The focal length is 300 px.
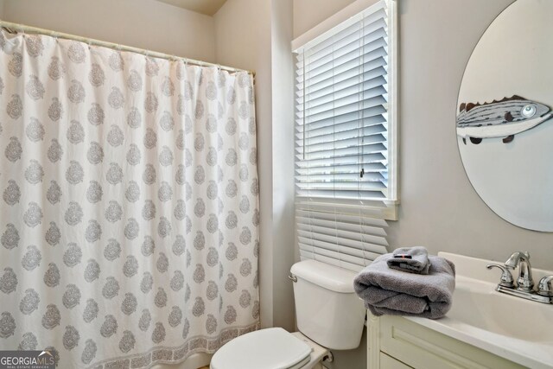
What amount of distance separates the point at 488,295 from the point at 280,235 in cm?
118

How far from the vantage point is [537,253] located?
90cm

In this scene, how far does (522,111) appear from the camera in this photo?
928mm

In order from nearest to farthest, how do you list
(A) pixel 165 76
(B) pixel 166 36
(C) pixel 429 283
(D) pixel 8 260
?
(C) pixel 429 283
(D) pixel 8 260
(A) pixel 165 76
(B) pixel 166 36

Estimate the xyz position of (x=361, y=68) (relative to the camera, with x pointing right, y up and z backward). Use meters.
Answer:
(0.42, 0.57, -1.47)

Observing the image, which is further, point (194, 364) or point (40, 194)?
point (194, 364)

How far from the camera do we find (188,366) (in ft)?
5.88

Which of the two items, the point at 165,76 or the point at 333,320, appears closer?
the point at 333,320

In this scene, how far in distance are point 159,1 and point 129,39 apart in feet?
1.33

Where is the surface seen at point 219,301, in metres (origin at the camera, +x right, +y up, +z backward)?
(-0.36, -0.74, -1.87)

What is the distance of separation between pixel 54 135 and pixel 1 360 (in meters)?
1.07

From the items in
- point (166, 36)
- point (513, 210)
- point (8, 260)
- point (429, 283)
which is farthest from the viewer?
point (166, 36)

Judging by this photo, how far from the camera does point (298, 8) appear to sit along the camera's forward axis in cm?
189

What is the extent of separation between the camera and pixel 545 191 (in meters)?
0.88

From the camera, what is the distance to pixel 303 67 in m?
1.84

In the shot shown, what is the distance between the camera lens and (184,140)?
5.81 feet

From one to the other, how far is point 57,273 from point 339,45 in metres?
1.85

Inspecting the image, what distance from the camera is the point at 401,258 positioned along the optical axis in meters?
0.88

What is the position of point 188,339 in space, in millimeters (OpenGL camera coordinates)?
(-529, -933, -1786)

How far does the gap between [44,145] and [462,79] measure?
6.10ft

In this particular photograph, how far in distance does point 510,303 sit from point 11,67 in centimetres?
217

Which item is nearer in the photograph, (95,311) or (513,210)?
(513,210)

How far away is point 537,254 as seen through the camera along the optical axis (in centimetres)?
90
